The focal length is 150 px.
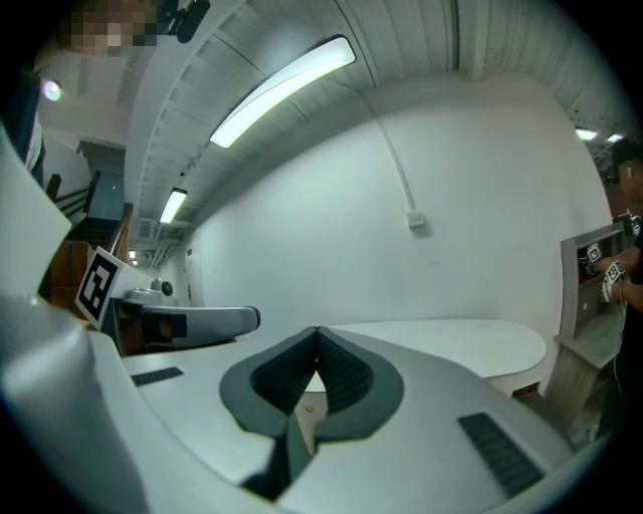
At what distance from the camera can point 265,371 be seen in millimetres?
59

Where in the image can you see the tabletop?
[452,345]

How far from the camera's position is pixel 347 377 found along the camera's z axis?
69 millimetres
